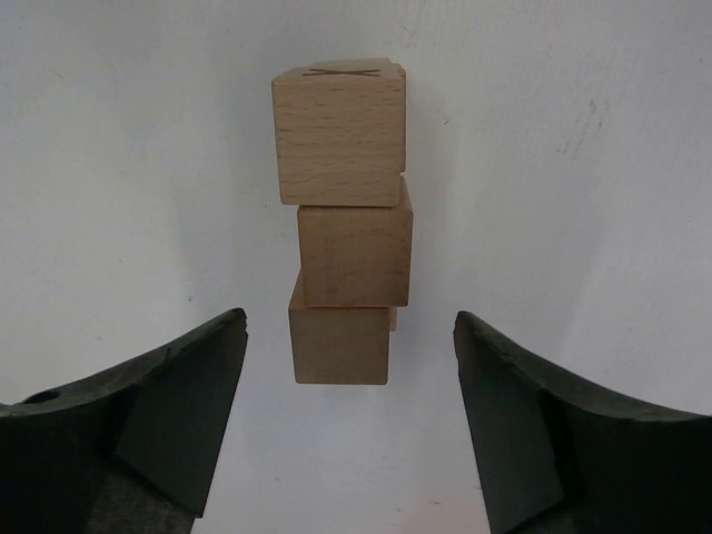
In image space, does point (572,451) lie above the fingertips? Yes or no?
no
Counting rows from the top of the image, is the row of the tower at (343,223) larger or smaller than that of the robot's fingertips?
smaller
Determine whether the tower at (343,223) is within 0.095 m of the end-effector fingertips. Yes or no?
yes
